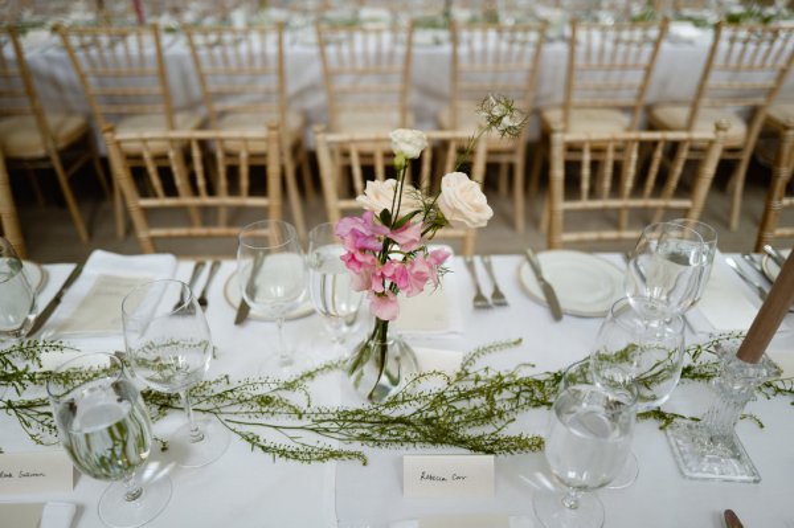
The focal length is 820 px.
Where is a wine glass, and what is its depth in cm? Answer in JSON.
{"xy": [174, 359], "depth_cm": 97.3}
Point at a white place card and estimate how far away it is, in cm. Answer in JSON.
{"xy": [447, 477], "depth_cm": 91.8}
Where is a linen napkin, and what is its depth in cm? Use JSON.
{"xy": [106, 291], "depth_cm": 122.7}
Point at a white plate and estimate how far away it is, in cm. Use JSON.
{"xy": [576, 282], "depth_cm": 125.0}
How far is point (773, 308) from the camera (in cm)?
86.3
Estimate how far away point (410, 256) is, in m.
0.878
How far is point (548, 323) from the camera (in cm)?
116.4
